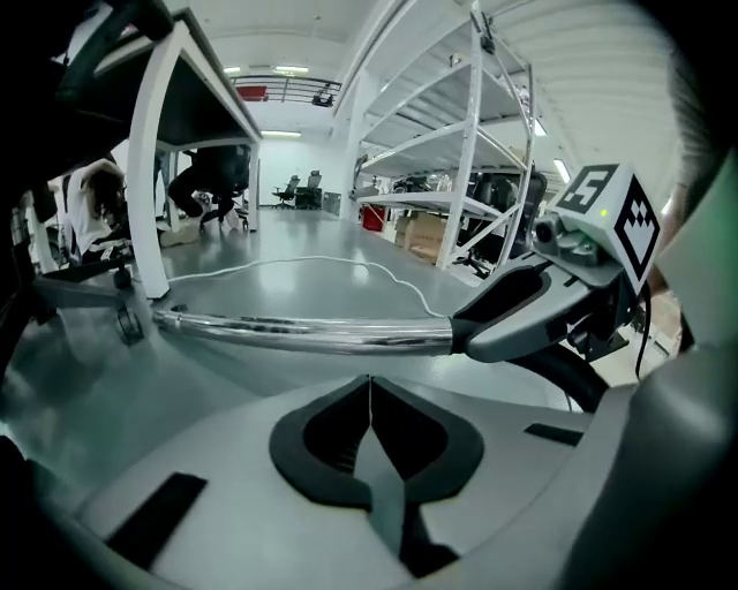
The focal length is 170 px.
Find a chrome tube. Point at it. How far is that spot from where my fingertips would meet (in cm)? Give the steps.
Where the fingertips would meet: at (380, 372), depth ≈ 11.0 cm
Chrome tube: at (423, 337), depth ≈ 13.8 cm
Ahead = object depth − fingertip depth = 13.8 − 11.0 = 2.8 cm
Right of the fingertips ≈ 3.7 cm
Down from the fingertips ≈ -1.6 cm
Total distance = √(ahead² + right² + down²) = √(2.8² + 3.7² + (-1.6)²) = 4.9 cm
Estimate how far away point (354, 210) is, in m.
2.440
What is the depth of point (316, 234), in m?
1.273
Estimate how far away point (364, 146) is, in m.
2.064
